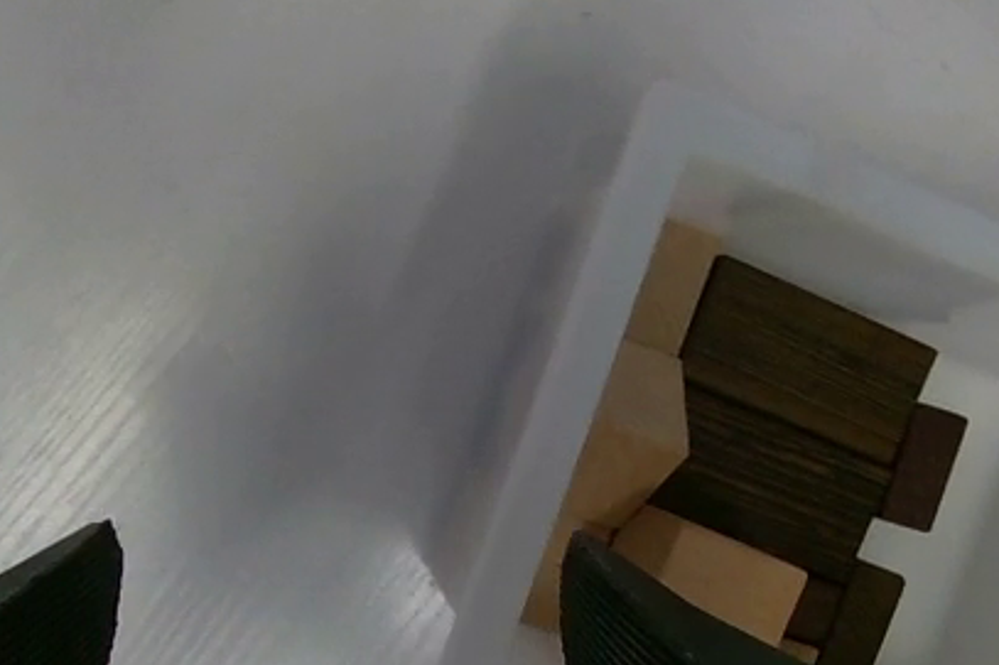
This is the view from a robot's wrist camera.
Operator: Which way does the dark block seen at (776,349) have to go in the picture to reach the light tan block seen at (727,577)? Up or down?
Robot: Down.
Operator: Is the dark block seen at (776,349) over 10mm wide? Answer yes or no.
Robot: Yes.
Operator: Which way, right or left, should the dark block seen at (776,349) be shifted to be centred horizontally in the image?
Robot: Left.
